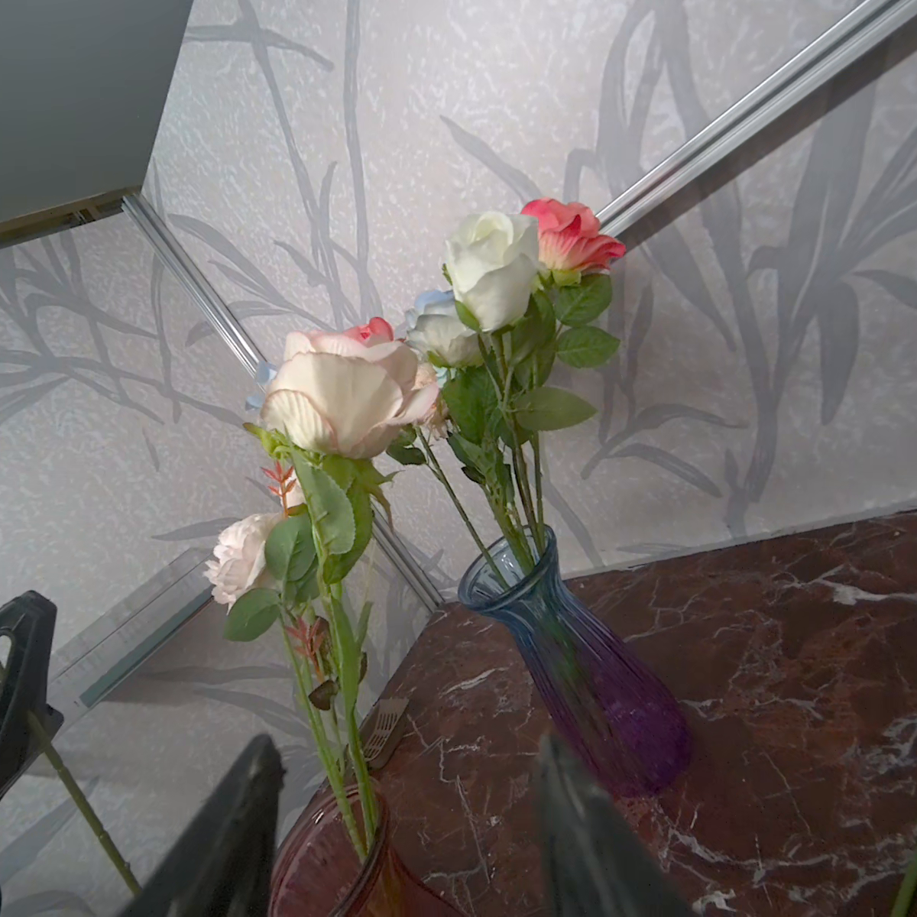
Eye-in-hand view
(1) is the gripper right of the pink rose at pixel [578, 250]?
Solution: no
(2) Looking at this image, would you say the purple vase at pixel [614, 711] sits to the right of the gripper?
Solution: yes
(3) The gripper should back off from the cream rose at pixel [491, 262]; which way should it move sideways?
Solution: left
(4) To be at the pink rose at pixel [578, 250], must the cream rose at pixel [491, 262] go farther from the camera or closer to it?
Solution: farther
